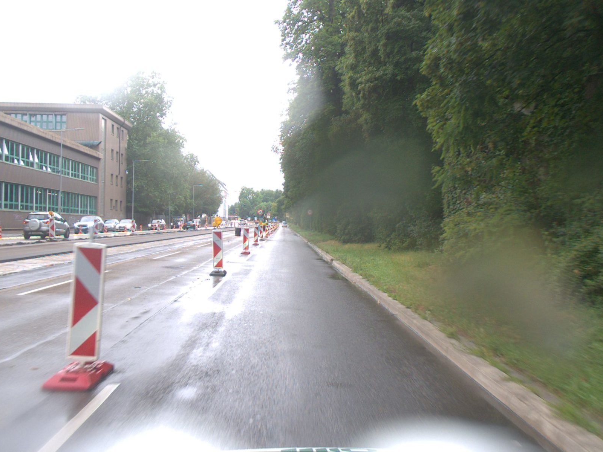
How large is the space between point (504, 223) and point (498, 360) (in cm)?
648

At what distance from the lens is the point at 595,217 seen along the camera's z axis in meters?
10.5

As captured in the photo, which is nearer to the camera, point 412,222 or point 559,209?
point 559,209

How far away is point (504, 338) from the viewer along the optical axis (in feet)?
23.8

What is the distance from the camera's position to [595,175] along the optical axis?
11.2 m

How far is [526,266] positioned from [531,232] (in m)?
0.73

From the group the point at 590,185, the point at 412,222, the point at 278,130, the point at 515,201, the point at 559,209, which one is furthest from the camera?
the point at 278,130

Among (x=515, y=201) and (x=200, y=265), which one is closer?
(x=515, y=201)

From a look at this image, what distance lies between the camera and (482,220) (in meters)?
15.0

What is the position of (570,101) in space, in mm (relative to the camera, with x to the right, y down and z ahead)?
(7179, -3163, 16265)

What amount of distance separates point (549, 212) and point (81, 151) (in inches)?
2900

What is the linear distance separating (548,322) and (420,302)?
2961 mm

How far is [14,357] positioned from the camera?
6.58m

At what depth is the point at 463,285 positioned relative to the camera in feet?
40.0

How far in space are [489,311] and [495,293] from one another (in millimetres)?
1919

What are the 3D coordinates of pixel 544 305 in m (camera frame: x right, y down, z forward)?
(3.80, 1.18, 9.53)

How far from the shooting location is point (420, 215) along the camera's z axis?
2415 cm

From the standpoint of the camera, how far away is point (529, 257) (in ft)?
40.6

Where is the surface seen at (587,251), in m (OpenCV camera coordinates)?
(4.49, 0.38, 9.59)

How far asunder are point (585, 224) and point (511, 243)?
1.78 metres

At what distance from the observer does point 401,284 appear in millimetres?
13548

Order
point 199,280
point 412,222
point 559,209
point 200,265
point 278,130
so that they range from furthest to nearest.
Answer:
point 278,130 > point 412,222 > point 200,265 > point 199,280 > point 559,209

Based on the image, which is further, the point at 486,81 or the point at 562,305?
the point at 486,81
